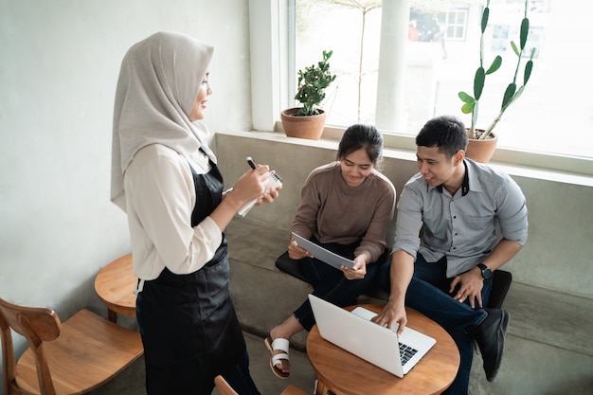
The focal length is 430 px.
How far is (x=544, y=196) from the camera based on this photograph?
2.11 m

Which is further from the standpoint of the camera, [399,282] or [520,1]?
[520,1]

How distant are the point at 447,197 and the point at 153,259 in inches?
53.7

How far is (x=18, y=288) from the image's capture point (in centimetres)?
188

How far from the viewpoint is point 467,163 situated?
200 centimetres

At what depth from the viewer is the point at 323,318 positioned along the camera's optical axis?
157 centimetres

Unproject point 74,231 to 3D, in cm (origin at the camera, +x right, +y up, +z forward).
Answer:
(-107, -16, 206)

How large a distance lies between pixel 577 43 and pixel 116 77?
94.1 inches

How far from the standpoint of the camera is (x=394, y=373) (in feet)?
4.82

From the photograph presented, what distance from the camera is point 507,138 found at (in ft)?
8.46

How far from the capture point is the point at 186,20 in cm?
249

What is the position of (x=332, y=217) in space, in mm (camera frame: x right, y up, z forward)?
(191, -104, 2246)

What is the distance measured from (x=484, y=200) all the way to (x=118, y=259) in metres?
1.85

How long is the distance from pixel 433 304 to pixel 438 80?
1.47 metres

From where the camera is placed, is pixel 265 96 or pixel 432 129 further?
pixel 265 96

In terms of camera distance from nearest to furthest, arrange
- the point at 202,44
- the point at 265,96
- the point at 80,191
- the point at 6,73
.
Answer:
the point at 202,44 → the point at 6,73 → the point at 80,191 → the point at 265,96

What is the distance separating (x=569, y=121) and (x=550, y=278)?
2.91 ft

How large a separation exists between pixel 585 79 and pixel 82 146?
260cm

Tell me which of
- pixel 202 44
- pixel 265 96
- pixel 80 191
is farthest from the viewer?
pixel 265 96

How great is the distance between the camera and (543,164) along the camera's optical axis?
2465mm

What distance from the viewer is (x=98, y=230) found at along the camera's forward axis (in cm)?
218

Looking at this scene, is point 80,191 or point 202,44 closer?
point 202,44

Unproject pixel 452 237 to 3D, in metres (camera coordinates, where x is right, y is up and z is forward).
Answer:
(0.74, -0.19, 2.04)
